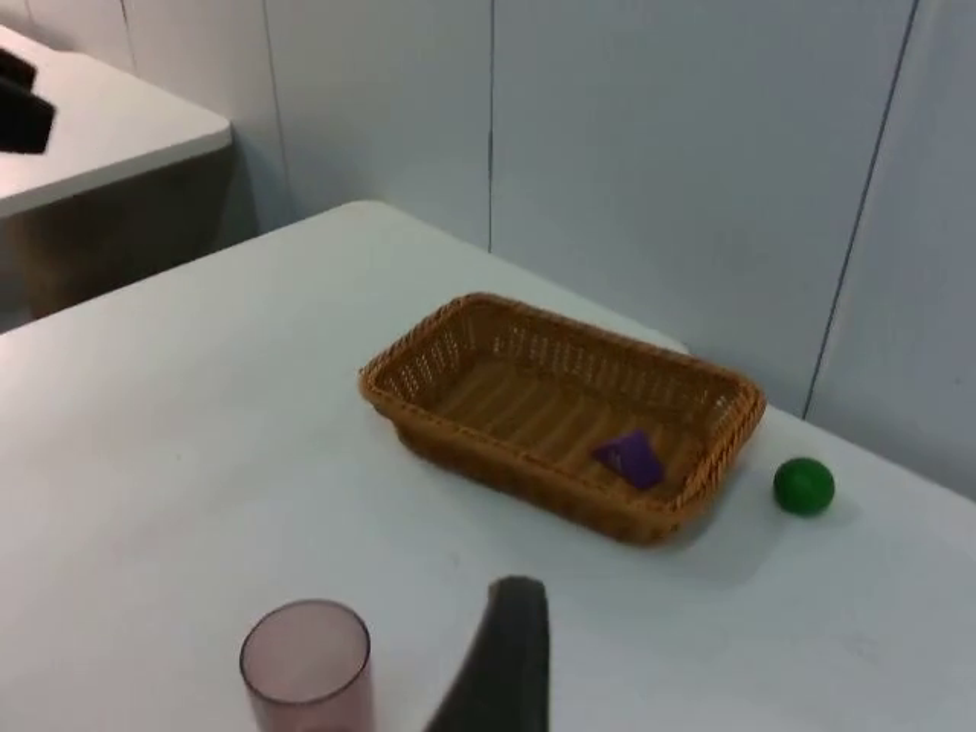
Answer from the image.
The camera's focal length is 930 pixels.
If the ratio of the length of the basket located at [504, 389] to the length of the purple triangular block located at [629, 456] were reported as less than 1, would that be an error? yes
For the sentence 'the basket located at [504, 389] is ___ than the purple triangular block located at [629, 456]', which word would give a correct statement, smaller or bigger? bigger
